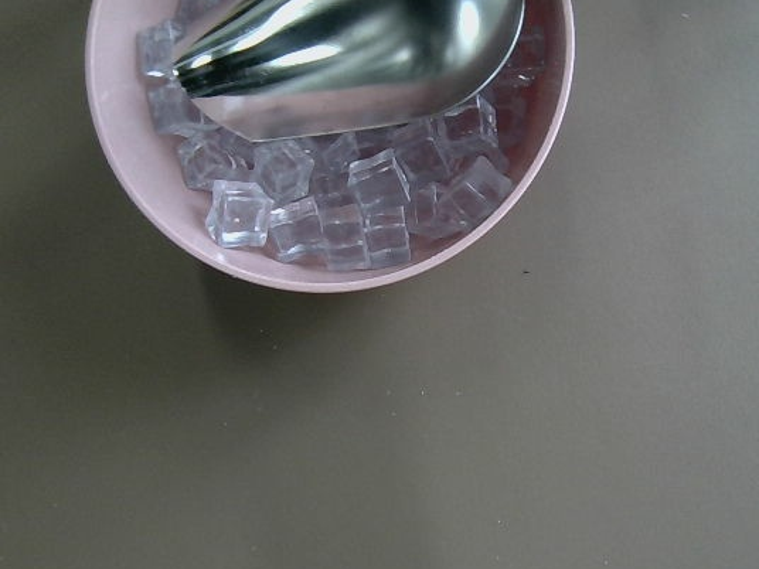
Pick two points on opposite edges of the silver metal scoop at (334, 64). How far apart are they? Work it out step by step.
True span ~ 13.7 cm
Endpoints: (176, 64), (501, 64)
Span in the image = 501 - 176 = 325 px
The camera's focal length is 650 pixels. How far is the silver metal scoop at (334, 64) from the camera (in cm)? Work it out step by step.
Distance from the camera = focal length * true span / span in the image = 650 * 13.7 / 325 = 27.4 cm
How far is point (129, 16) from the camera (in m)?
0.28
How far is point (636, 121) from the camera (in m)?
0.35
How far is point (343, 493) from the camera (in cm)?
34.6
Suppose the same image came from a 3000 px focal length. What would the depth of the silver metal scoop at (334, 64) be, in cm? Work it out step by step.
Distance from the camera = focal length * true span / span in the image = 3000 * 13.7 / 325 = 126.5 cm
